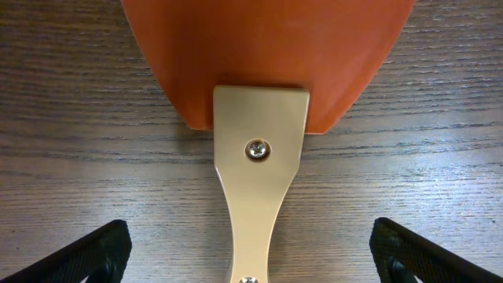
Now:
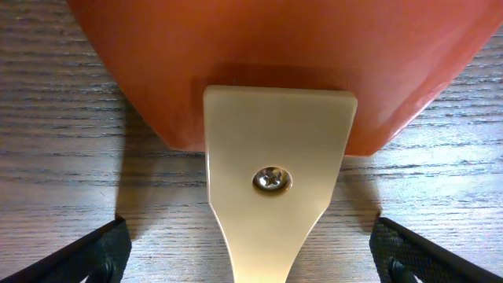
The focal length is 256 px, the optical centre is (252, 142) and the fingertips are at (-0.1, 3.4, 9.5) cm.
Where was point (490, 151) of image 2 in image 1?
[416, 135]
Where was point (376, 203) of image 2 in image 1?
[340, 178]
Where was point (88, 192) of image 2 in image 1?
[125, 168]
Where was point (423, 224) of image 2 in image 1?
[377, 195]
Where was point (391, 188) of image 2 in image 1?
[350, 164]
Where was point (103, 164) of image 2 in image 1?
[138, 146]
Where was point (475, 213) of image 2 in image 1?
[416, 186]
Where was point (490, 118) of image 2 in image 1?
[411, 110]
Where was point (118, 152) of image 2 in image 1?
[151, 136]
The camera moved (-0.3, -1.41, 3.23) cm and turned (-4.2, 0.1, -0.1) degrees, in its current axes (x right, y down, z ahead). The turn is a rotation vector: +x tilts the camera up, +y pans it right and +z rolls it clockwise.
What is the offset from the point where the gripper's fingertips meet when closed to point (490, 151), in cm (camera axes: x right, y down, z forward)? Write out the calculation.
Same point in image 1: (416, 135)
Lens distortion: small
With the camera's turn undone = (416, 135) rotated by (4.2, -0.1, 0.1) degrees = (416, 116)
Shift in x = 416 - 490 = -74 px
Pixels from centre = 416 - 252 = 164 px
Depth = (focal length * move right - pixels from centre * move ahead) / shift = (256 * (-0.3) - 164 * 3.23) / (-74) = (-76.8 - 529.72) / (-74) = -606.52 / (-74) = 8.2 cm
Right of the camera = (x - centre x) * depth / focal length = (490 - 252) * 8.2 / 256 = 7.6 cm
Down from the camera = (y - centre y) * depth / focal length = (151 - 142) * 8.2 / 256 = 0.3 cm
From the fingertips = (right, down, depth) - fingertips = (7.6, 0.3, 8.2) - (-0.1, 3.4, 9.5) = (7.7, -3.1, -1.3) cm
Between the fingers? no
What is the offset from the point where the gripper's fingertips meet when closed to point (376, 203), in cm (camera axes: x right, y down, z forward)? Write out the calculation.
Same point in image 1: (340, 178)
Lens distortion: small
With the camera's turn undone = (340, 178) rotated by (4.2, -0.1, 0.1) degrees = (339, 159)
Shift in y = 159 - 203 = -44 px
Pixels from centre = 159 - 142 = 17 px
Depth = (focal length * move down - pixels from centre * move ahead) / shift = (256 * (-1.41) - 17 * 3.23) / (-44) = (-360.96 - 54.91) / (-44) = -415.87 / (-44) = 9.5 cm
Right of the camera = (x - centre x) * depth / focal length = (376 - 252) * 9.5 / 256 = 4.6 cm
Down from the camera = (y - centre y) * depth / focal length = (203 - 142) * 9.5 / 256 = 2.3 cm
From the fingertips = (right, down, depth) - fingertips = (4.6, 2.3, 9.5) - (-0.1, 3.4, 9.5) = (4.7, -1.1, 0.0) cm
Between the fingers? maybe
